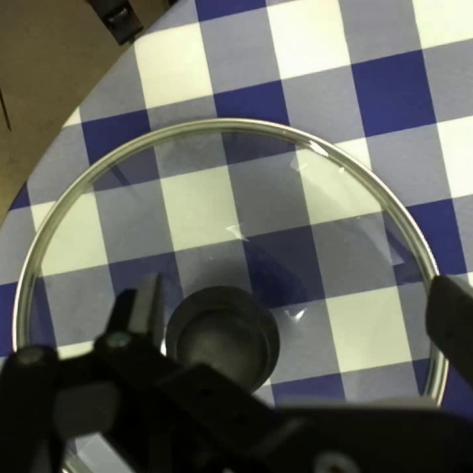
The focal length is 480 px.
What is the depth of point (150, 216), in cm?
28.8
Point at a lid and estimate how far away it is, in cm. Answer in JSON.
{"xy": [202, 203], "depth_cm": 28.6}
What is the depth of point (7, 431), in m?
0.086
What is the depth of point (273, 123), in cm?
27.2
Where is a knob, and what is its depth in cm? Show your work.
Position in the image: (226, 328)
Endpoints: (174, 311), (278, 353)
Span in the image = √((278 − 174)² + (353 − 311)²) = 112 px
True span ≈ 5.8 cm
Depth = focal length × true span ÷ span in the image = 480 × 5.8 ÷ 112 = 24.9 cm
